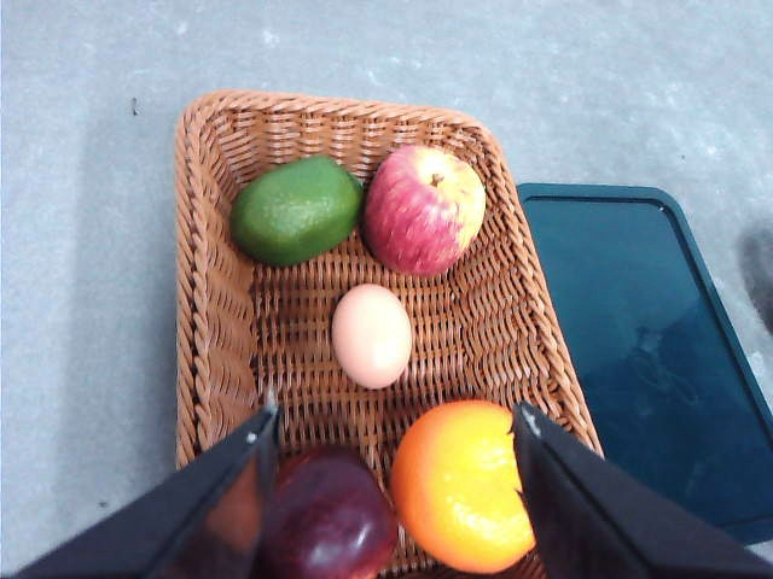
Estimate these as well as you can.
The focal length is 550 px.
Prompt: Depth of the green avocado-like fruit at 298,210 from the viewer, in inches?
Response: Close to 11.6in.

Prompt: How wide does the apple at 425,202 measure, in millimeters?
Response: Maybe 67mm.

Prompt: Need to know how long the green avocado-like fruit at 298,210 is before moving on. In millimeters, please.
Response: About 79mm.

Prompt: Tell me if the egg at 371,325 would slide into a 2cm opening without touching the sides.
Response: nope

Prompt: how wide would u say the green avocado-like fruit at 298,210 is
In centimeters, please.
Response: 5.2cm, roughly.

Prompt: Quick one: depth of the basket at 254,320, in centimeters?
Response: Somewhere near 31.4cm.

